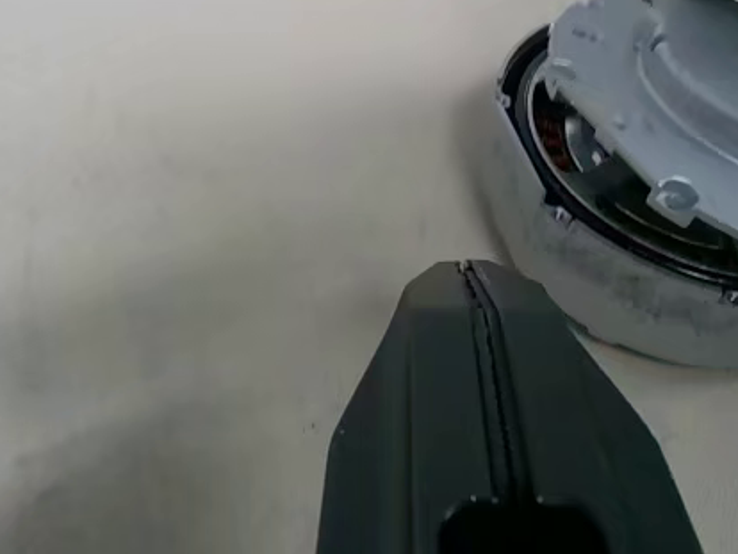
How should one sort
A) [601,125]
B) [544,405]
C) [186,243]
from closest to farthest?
[544,405] < [601,125] < [186,243]

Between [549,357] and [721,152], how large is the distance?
0.240 feet

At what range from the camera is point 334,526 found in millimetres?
63

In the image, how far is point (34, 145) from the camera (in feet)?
0.55

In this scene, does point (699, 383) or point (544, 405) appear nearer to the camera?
point (544, 405)

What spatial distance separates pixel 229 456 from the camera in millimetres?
126

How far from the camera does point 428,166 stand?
16.9cm

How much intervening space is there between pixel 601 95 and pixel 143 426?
102 millimetres

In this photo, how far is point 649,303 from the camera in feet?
0.41

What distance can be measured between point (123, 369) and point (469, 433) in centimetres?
9.2

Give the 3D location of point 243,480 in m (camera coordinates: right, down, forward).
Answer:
(-0.021, 0.034, 0.123)

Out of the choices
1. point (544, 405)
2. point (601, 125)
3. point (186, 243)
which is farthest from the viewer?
point (186, 243)

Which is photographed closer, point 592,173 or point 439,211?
point 592,173

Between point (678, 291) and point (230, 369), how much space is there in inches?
3.26

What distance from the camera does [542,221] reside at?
131 millimetres

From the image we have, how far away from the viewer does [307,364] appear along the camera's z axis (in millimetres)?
136

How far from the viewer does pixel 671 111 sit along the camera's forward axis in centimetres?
12.3

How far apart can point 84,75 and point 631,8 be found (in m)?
0.14

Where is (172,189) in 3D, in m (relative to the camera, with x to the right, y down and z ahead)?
(-0.045, -0.020, 0.161)

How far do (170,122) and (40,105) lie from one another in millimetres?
33

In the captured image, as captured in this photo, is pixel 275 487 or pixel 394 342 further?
pixel 275 487

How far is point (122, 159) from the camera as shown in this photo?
0.546 feet

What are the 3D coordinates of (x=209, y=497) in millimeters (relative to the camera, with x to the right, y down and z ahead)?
(-27, 37, 122)
